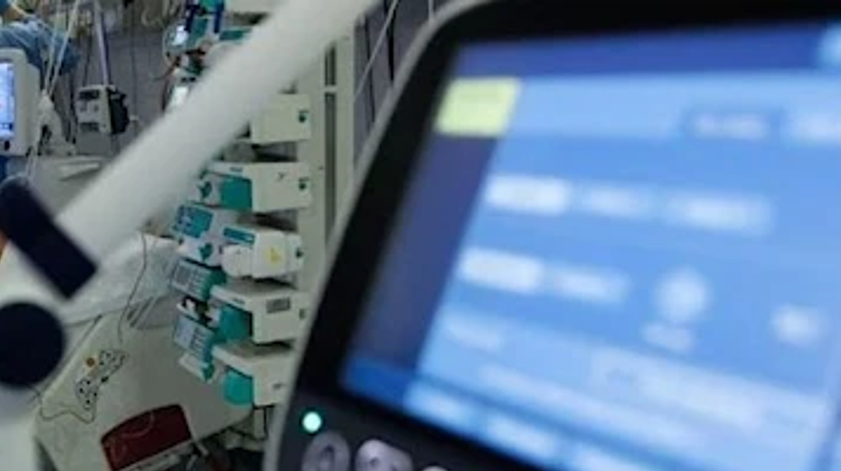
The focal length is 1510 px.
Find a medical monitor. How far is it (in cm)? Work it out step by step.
Position in the image: (8, 102)
Edges: (8, 50), (10, 154)
Apparent size = √((10 - 8)² + (154 - 50)²) = 104 px
True size ≈ 31.6 cm
Distance from the camera = focal length · true size / apparent size = 1510 · 31.6 / 104 = 458.8 cm
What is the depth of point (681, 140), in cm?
169.4
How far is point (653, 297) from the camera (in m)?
1.69
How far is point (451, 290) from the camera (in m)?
1.82
